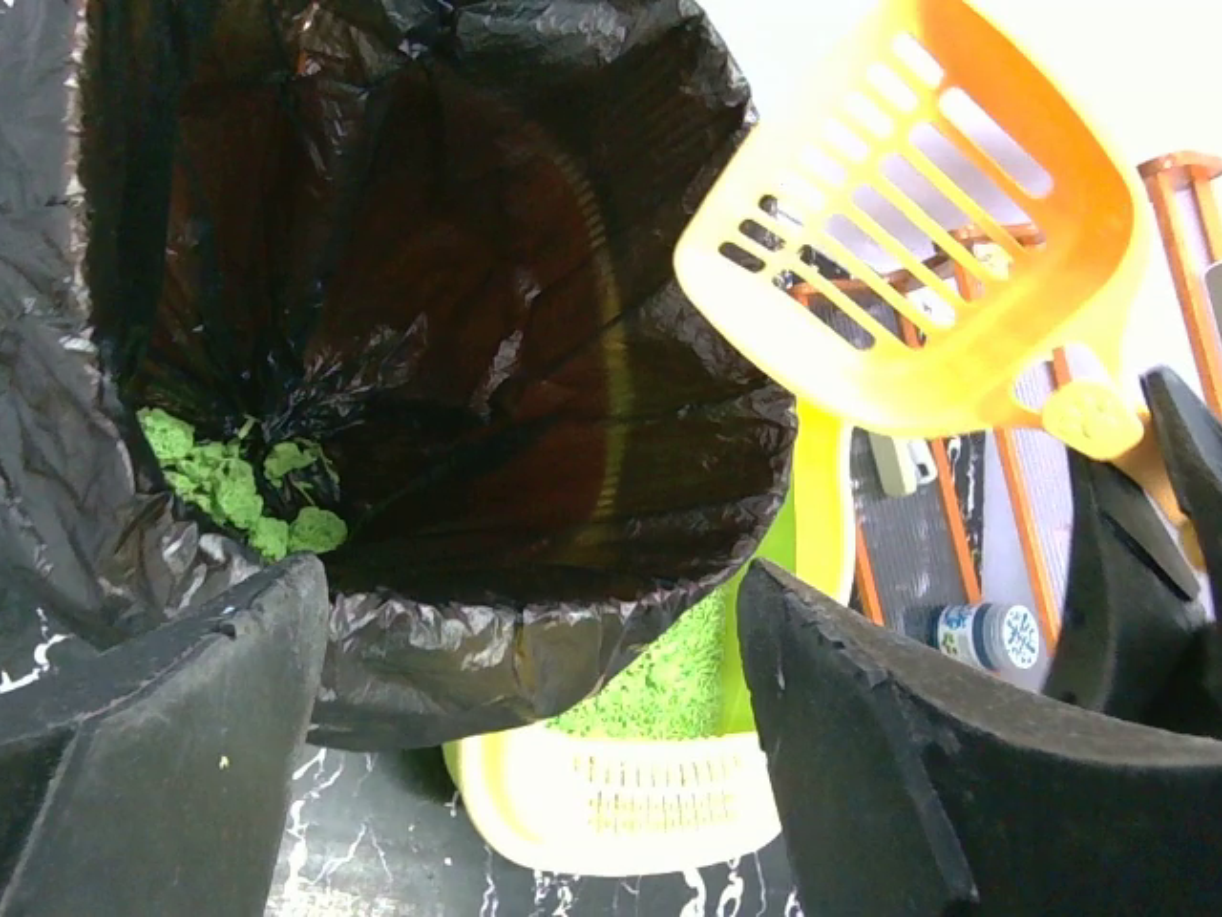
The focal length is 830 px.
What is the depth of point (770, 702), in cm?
12.5
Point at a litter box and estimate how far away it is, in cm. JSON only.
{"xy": [594, 807], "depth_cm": 48.1}
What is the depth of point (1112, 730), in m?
0.071
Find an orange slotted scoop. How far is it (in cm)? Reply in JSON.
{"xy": [858, 172], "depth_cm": 23.1}
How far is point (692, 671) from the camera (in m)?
0.632
